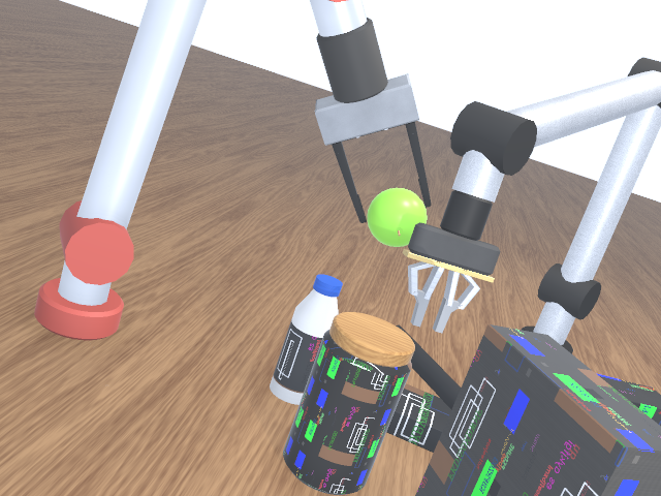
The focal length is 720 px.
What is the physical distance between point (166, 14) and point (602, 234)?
75.0 cm

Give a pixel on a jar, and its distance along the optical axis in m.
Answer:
(348, 403), 0.633 m

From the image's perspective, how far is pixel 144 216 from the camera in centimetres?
124.1

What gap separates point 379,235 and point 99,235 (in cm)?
35.2

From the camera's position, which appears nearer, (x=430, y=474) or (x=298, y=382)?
(x=430, y=474)

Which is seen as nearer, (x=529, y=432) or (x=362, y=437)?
(x=529, y=432)

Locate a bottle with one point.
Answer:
(305, 339)

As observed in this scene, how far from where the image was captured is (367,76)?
2.656ft

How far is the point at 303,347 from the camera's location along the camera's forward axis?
781 millimetres

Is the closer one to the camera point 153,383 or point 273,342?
point 153,383

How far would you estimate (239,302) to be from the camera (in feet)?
3.349

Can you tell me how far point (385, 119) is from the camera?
846 millimetres

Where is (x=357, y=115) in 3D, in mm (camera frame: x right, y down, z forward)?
(32, -154, 843)

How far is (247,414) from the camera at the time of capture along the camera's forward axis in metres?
0.748

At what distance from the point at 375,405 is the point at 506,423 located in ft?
0.495

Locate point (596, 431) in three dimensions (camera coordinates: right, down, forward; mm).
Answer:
(158, 109, 440)

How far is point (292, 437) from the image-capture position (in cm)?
67.5

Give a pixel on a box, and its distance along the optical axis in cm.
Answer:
(419, 417), 80.5 cm

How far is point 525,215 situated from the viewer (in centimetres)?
259.5

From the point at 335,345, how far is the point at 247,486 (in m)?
0.147
